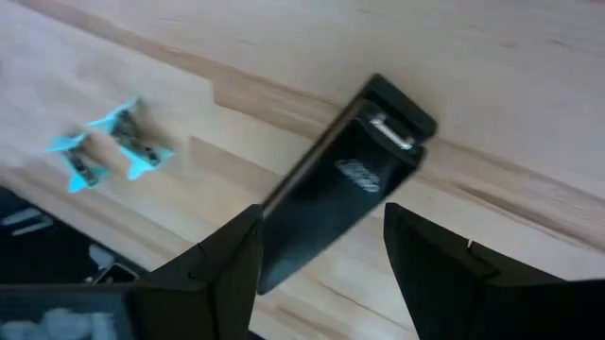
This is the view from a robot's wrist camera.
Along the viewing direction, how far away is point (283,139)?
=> 0.155 meters.
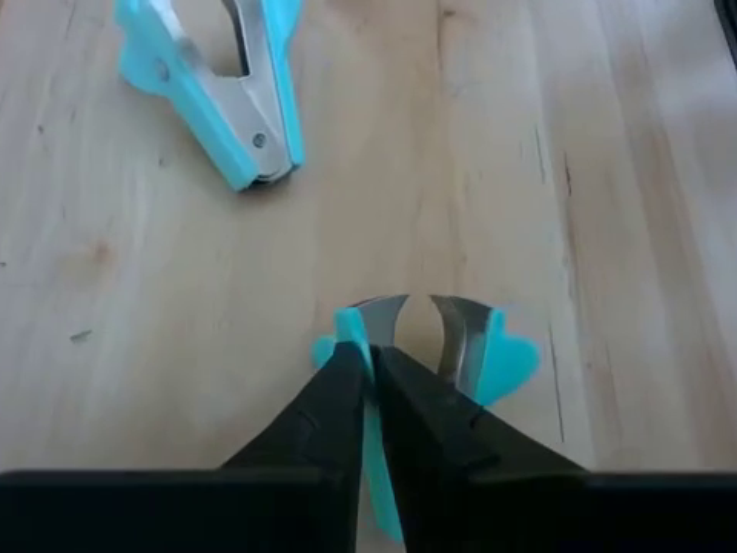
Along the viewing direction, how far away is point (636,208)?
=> 0.203 meters.
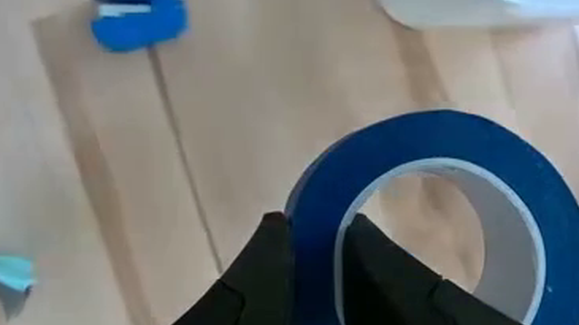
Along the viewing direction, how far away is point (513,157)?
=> 0.110 meters.
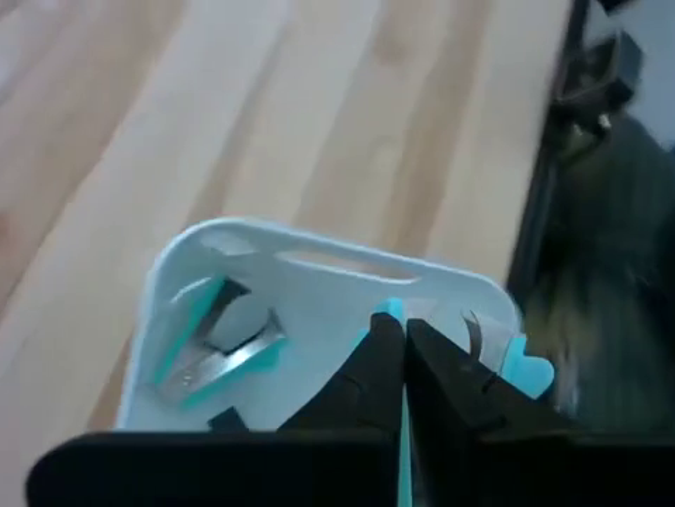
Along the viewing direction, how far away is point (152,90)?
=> 0.214 meters.
